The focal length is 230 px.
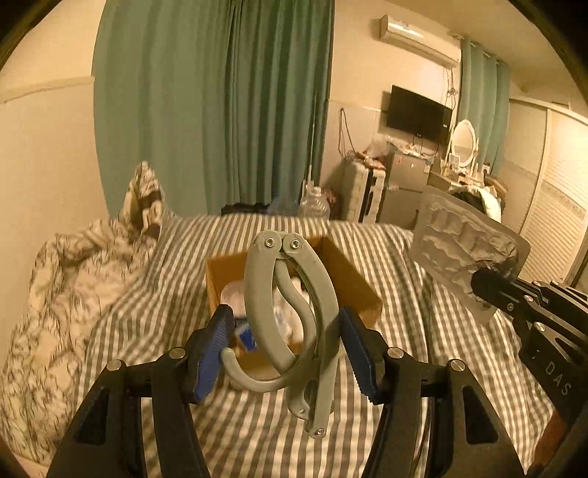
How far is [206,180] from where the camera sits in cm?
152.8

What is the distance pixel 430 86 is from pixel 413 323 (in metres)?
2.35

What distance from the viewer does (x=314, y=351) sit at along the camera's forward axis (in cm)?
10.5

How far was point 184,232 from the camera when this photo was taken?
55.3cm

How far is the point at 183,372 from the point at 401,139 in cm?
233.4

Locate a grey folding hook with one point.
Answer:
[290,313]

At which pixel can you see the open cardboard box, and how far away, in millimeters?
(353,279), 334 millimeters

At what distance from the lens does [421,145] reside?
1766mm

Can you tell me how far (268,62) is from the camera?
4.950 feet

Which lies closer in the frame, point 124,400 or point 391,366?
point 124,400

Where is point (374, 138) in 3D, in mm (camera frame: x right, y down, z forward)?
(830, -1060, 1808)

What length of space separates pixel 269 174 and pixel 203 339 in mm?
2193

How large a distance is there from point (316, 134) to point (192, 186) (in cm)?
126.9

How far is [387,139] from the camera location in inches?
69.44

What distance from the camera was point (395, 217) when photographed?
1813 mm

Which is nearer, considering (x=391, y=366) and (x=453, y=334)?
(x=391, y=366)

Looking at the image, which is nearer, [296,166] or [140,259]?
[140,259]

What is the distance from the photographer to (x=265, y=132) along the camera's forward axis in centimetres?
188.1

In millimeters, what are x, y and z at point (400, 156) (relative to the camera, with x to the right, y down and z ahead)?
(936, -778, 1548)
